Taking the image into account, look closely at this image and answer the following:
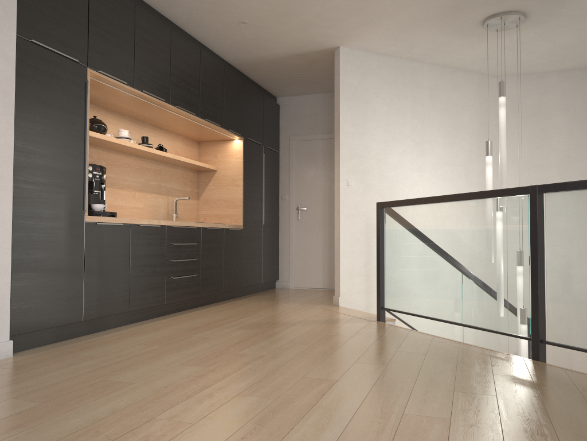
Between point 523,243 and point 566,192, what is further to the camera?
point 523,243

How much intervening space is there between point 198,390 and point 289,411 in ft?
1.66

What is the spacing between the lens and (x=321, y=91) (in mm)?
6918

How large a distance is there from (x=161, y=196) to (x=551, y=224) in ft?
12.8

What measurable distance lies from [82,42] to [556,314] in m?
3.50

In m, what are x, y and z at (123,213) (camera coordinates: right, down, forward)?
(-1.63, -0.07, 4.88)

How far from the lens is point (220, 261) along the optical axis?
547 centimetres

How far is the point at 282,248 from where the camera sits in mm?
7147

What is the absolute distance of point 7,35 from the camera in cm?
297

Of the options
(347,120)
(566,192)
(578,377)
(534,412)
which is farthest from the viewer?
(347,120)

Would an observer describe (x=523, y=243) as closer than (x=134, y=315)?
Yes

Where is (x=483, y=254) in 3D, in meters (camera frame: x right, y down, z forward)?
(1.23, 0.22, 3.29)

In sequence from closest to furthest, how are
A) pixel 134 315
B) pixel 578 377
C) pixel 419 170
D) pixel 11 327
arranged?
pixel 578 377
pixel 11 327
pixel 134 315
pixel 419 170

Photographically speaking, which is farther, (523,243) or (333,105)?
(333,105)

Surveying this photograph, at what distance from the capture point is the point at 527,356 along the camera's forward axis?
4.42 meters

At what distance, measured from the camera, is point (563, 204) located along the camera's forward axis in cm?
278

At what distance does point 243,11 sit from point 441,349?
3268mm

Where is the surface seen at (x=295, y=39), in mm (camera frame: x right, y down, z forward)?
(20, -1824, 5143)

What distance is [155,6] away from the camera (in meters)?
4.41

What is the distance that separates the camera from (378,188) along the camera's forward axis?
5.47m

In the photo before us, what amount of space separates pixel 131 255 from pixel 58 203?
0.85m

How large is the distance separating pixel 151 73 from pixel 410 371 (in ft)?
10.5

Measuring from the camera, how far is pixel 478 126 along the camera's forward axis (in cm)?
614
